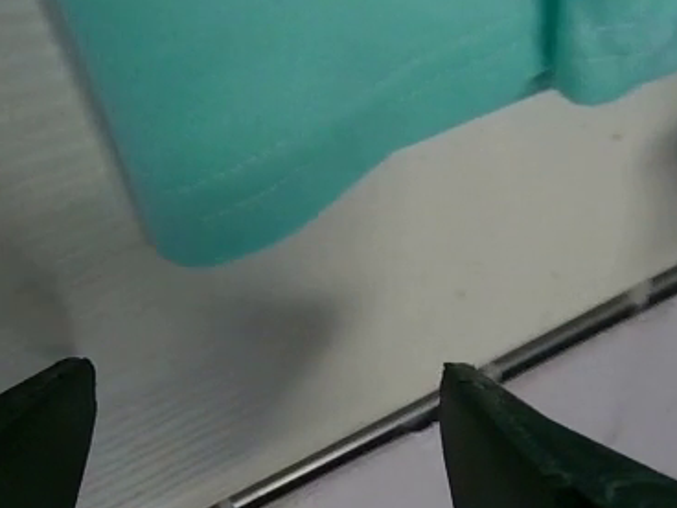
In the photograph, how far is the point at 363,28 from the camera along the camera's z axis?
0.142 meters

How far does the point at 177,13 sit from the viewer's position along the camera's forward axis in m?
0.120

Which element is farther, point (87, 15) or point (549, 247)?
point (549, 247)

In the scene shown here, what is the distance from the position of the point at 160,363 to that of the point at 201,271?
0.082 feet

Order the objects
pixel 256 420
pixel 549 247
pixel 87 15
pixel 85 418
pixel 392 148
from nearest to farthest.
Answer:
pixel 87 15
pixel 85 418
pixel 392 148
pixel 256 420
pixel 549 247

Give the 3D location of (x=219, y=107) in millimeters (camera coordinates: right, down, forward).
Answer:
(-22, -27, 133)

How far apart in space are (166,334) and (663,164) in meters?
0.159

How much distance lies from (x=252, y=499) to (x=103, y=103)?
0.422ft

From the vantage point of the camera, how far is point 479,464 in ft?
0.383

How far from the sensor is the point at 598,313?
254 mm

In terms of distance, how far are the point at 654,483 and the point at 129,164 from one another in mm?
97

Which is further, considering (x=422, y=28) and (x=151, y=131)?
(x=422, y=28)

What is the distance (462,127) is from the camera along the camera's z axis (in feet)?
0.566

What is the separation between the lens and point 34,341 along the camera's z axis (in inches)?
5.51

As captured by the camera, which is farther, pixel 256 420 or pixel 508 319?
pixel 508 319

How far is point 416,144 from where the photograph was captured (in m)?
0.168

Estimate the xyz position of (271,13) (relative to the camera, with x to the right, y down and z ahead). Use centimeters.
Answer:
(-1.2, -4.2, 13.0)

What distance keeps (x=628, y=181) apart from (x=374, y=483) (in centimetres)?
12.1

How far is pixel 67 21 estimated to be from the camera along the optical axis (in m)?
0.112

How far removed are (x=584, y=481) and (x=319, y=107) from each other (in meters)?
0.089

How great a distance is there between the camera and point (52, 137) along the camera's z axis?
121 millimetres

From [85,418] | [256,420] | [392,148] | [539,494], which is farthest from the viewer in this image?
[256,420]

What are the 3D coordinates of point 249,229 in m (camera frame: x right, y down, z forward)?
(-0.019, -0.005, 0.149)
